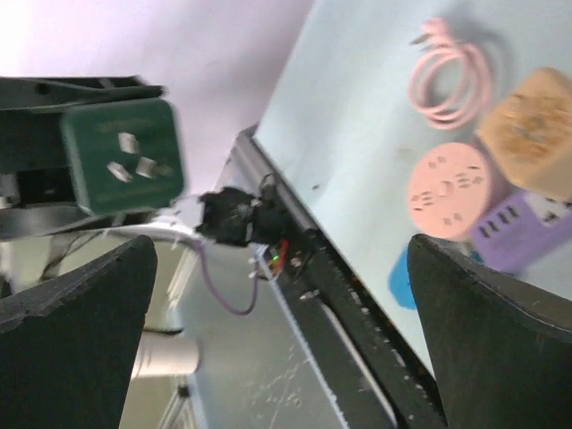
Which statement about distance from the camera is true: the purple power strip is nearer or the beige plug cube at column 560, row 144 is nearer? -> The beige plug cube is nearer.
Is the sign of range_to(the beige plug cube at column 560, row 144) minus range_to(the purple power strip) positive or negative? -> Negative.
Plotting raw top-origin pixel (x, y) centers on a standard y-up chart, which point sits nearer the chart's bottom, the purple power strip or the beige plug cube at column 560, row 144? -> The beige plug cube.
